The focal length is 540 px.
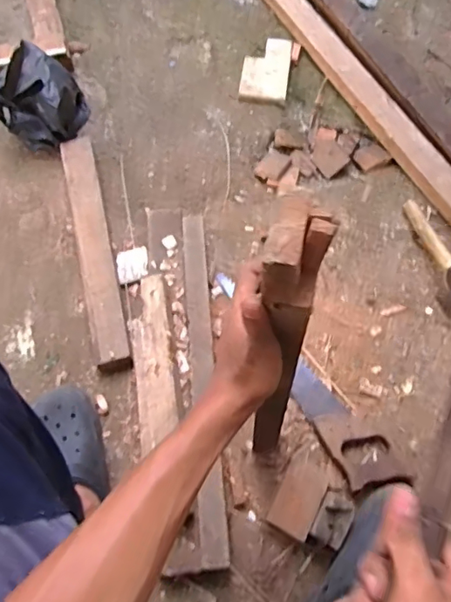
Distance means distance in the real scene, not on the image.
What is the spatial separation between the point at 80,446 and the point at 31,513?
0.374 meters

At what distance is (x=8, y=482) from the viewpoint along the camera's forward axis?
0.425m

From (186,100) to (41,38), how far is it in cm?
35.2

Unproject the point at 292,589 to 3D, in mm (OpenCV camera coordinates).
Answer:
(94, 394, 810)

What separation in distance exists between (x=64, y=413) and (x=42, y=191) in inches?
17.85

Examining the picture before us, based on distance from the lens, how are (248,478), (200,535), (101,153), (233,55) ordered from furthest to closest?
(233,55), (101,153), (248,478), (200,535)

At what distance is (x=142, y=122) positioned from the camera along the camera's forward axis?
1.083 meters

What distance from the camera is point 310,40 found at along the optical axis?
114.3 centimetres

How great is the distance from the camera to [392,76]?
106.9cm

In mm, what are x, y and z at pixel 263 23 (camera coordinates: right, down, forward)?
(89, -651, 1182)

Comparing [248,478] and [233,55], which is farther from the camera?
[233,55]

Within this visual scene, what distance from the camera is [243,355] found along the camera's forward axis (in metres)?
0.449

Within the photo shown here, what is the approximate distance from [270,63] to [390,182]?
0.382 metres

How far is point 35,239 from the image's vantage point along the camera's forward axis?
3.309 ft

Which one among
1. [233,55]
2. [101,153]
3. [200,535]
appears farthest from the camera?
[233,55]

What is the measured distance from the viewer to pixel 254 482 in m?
0.859

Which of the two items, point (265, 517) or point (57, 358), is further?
point (57, 358)

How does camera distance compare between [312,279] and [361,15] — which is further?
[361,15]

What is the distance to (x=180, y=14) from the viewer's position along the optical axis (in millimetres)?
1202

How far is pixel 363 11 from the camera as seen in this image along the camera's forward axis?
1.131 m

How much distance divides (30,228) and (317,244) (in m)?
0.776

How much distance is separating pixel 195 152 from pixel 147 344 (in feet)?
1.425

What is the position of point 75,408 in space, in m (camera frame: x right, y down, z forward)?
(-0.221, 0.152, 0.823)
